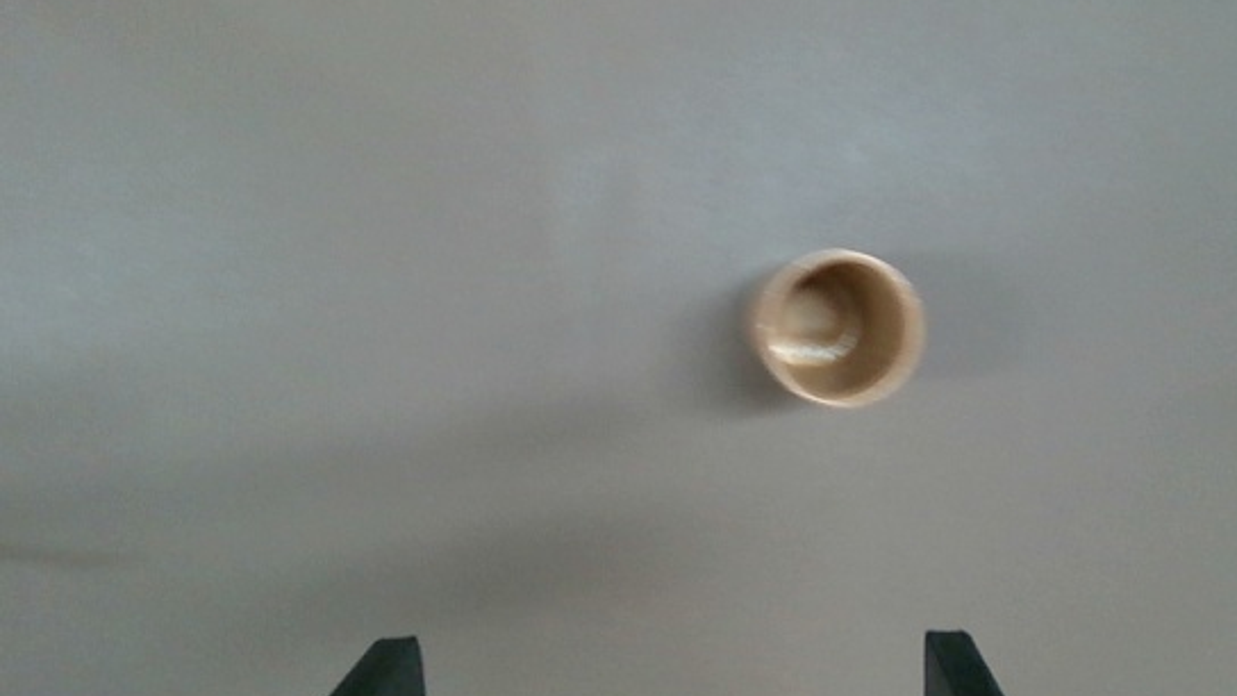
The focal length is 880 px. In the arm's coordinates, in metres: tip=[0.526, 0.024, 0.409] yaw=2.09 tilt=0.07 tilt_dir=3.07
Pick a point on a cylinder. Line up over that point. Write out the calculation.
Cylinder: pixel (837, 328)
Going straight down, the gripper lands at: (686, 387)
Error right in the image ~ 0.097 m
Error up in the image ~ 0.038 m
Image right, in the arm's axes = (cos(yaw), sin(yaw)) = (cos(2.09), sin(2.09)) = (-0.496, 0.868)
Image up, in the arm's axes = (-sin(yaw), cos(yaw)) = (-0.868, -0.496)
Move = error right * image right + error up * image up = 0.097 * (-0.496, 0.868) + 0.038 * (-0.868, -0.496) = (-0.081, 0.065) m
New position = tip + move = (0.526, 0.024) + (-0.081, 0.065) = (0.445, 0.089) m
Distance to move = sqrt((-0.081)**2 + 0.065**2) = 0.104 m
Lined up to begin with (within 0.02 m)? 0.104 >= 0.02, so no
